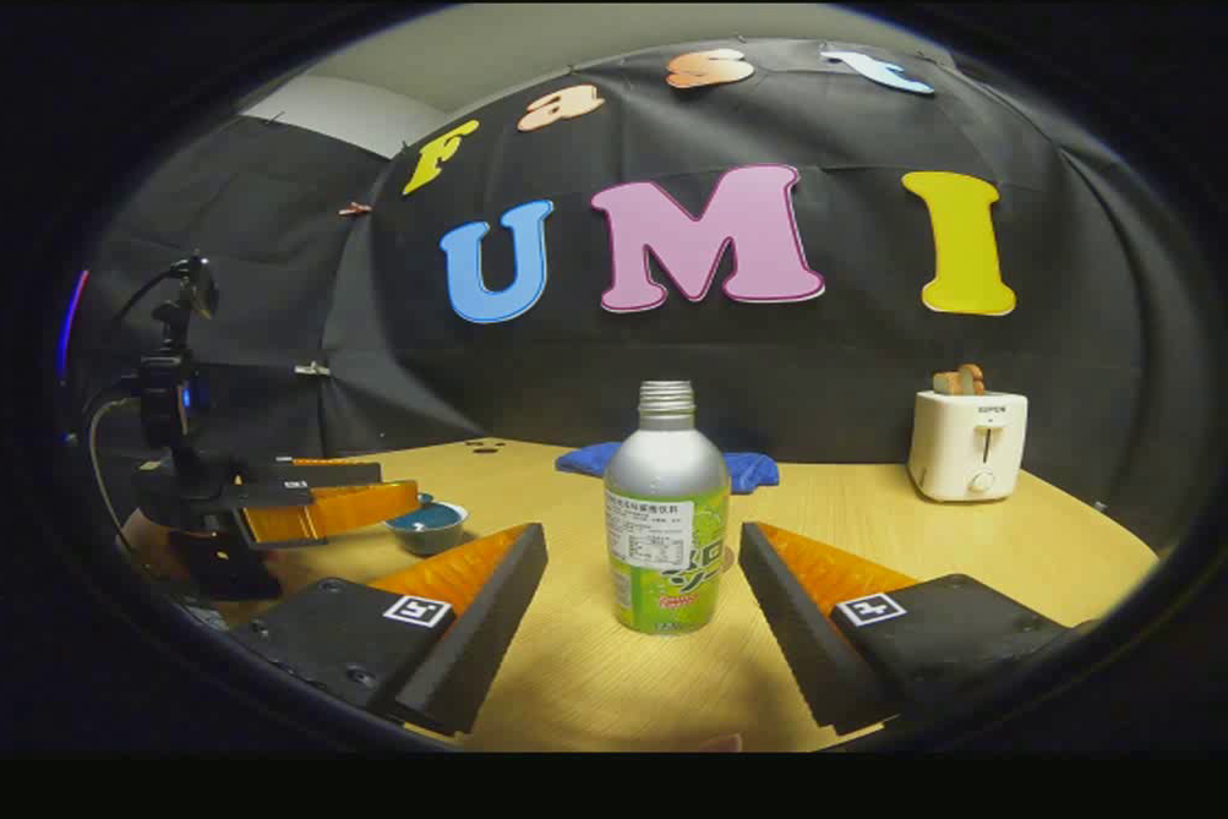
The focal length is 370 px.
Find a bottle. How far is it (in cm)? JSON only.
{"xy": [665, 480], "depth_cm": 16.5}
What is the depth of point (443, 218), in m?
0.635
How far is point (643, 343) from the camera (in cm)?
57.8
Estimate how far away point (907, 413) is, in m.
0.455
